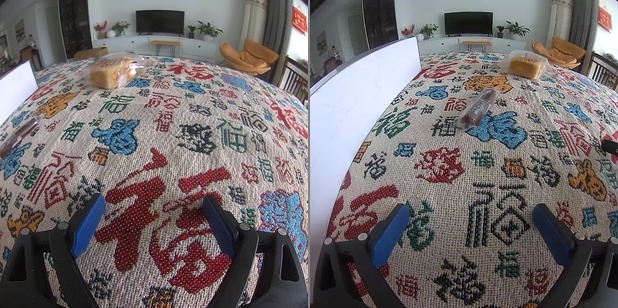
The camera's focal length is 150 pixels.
the spot at 400,127 → the woven tablecloth at 492,166 length ... 12.7 cm
distance from the spot at 463,261 to the spot at 412,176 ... 8.6 cm
nearest pick (the woven tablecloth at 492,166, the spot at 485,66) ... The woven tablecloth at 492,166
point-to-point distance the spot at 485,66–the spot at 557,56 ... 202.6 cm
the spot at 502,195 / the spot at 560,65 distance ... 193.4 cm
depth at the spot at 400,127 ... 17.7 cm
